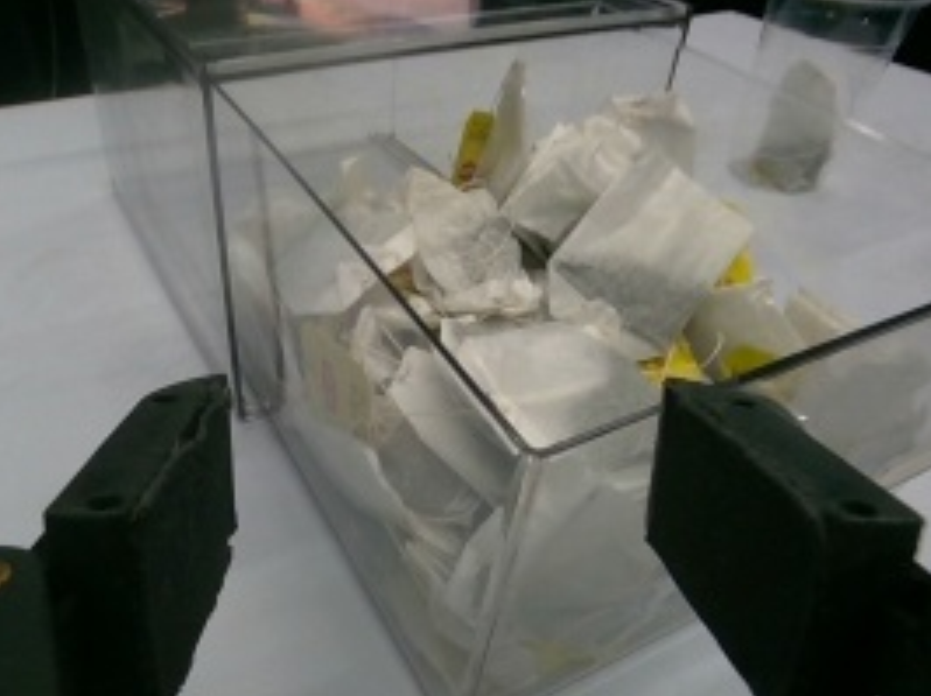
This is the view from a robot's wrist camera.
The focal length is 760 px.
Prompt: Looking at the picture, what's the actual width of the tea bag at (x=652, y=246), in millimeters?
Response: 38 millimeters, roughly.

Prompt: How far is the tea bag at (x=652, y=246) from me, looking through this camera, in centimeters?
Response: I'd estimate 20.6 centimeters.

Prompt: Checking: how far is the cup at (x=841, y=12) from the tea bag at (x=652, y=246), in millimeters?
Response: ~226 millimeters

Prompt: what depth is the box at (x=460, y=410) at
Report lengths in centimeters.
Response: Approximately 11.7 centimeters.

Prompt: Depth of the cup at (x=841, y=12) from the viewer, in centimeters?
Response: It's roughly 33.5 centimeters from the lens.

